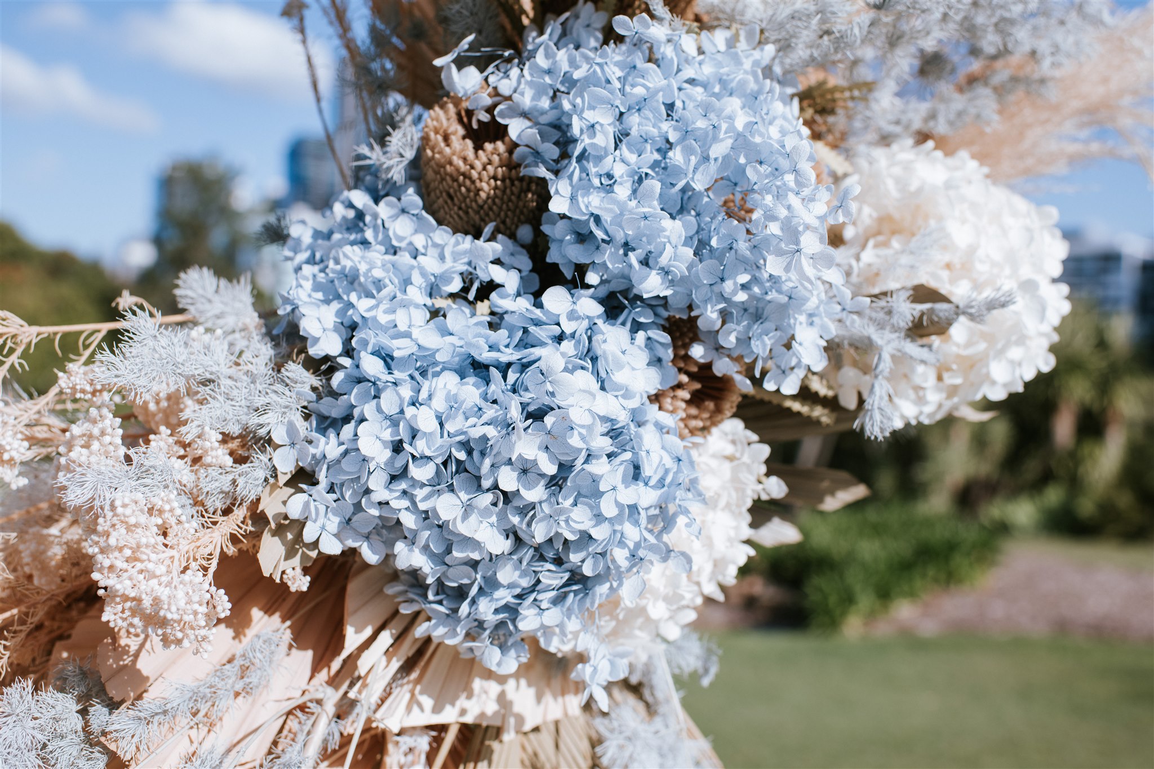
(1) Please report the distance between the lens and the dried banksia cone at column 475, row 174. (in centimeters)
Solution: 41.7 cm
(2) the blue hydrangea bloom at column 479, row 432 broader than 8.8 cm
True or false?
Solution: true
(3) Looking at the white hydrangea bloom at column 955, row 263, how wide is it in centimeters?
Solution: 12.1 cm
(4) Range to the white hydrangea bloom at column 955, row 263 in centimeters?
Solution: 45.8 cm
